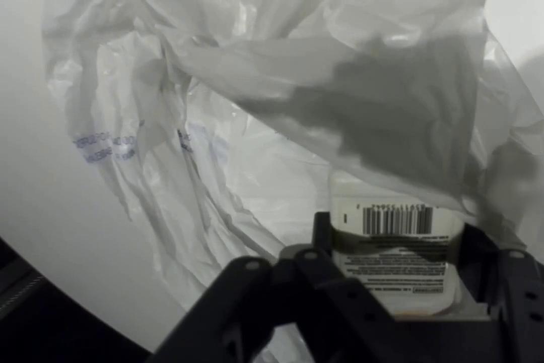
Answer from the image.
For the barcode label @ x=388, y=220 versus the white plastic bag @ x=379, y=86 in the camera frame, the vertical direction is down.
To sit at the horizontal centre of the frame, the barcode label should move left.
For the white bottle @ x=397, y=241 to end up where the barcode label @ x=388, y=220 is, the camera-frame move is 0.004 m to the left, 0.009 m up and 0.002 m back.
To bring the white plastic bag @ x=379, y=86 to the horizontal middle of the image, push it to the left.
